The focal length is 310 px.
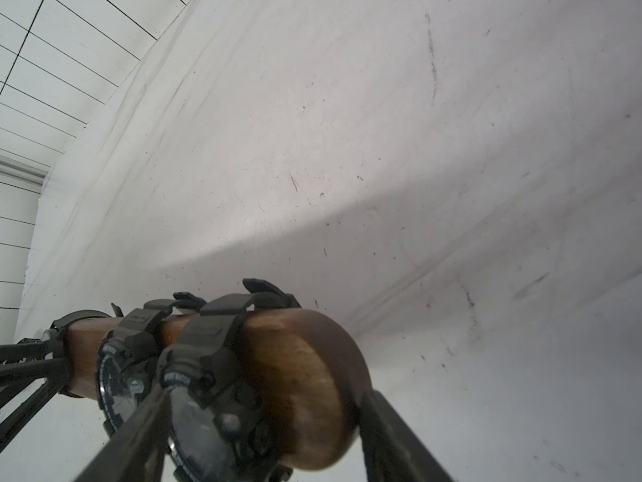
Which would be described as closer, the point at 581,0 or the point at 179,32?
the point at 581,0

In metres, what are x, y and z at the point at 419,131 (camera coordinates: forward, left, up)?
(0.257, -0.075, 0.081)

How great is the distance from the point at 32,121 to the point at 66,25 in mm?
239

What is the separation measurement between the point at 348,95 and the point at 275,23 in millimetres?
176

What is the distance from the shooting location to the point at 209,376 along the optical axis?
0.098 m

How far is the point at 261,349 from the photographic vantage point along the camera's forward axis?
0.106 meters

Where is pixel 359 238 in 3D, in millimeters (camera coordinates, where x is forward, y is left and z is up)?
(248, -27, 2)

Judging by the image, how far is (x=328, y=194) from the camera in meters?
0.268

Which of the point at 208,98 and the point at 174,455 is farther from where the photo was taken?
the point at 208,98

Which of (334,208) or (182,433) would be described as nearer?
(182,433)

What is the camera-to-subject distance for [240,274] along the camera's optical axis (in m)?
0.275

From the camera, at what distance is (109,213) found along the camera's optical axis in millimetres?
378

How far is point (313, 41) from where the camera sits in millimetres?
342

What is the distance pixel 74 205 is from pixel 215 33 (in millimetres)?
329

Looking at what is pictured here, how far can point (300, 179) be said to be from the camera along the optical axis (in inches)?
11.22

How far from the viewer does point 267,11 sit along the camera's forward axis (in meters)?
0.390

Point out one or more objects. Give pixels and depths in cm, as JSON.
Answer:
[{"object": "end watch", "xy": [218, 413], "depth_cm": 9.7}]

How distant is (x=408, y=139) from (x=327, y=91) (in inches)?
4.07
